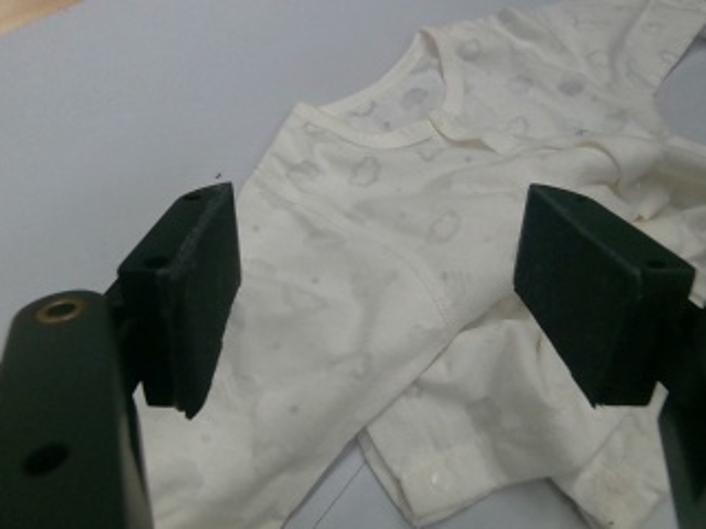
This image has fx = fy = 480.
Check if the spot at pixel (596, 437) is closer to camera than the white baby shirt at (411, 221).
yes
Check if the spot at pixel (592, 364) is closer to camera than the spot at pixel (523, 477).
yes
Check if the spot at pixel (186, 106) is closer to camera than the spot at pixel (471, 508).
no
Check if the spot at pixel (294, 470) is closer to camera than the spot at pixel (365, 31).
yes
